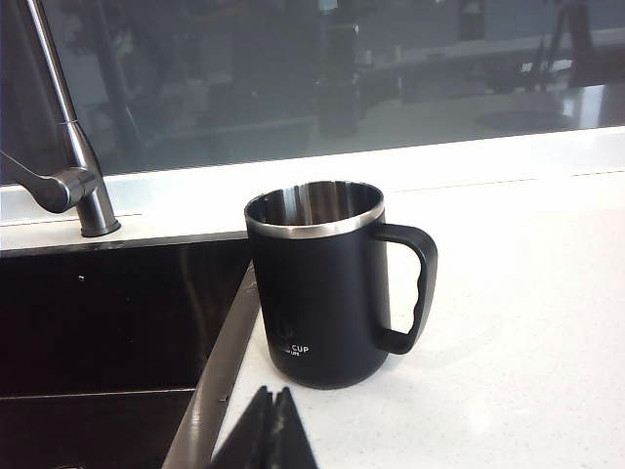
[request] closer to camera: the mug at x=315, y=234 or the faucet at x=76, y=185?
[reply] mug
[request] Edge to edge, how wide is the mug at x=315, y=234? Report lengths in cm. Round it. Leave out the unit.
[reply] 10
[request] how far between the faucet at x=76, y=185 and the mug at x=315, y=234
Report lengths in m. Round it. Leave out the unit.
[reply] 0.41
